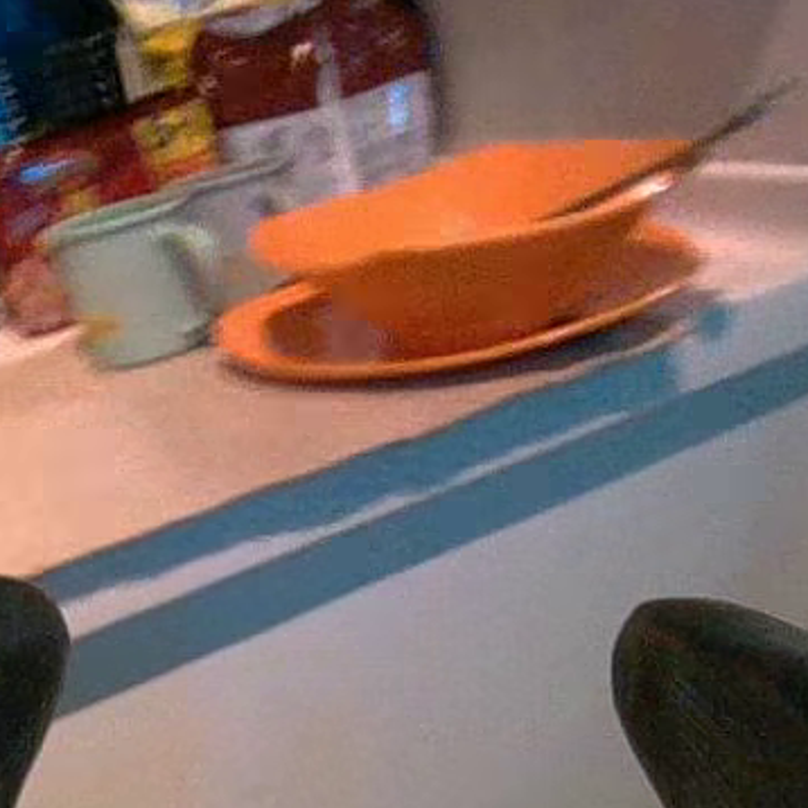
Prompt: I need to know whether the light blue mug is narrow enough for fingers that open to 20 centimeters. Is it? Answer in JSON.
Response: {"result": true}

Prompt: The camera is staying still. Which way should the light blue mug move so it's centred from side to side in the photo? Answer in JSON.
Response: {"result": "right"}

